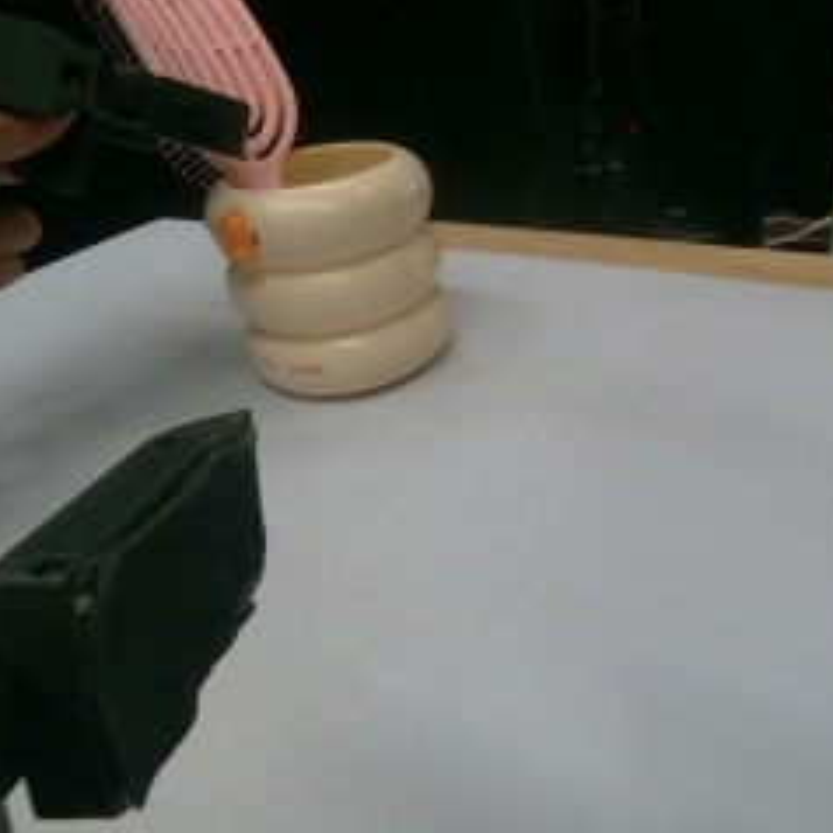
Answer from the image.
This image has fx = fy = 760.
Scanning the photo from its left edge to its right, does the centre come before or after the pink plastic hairbrush?
Answer:
after
Moving sideways at a steady speed, the pink plastic hairbrush would exit the picture quickest by heading which way, left or right?
Answer:
left
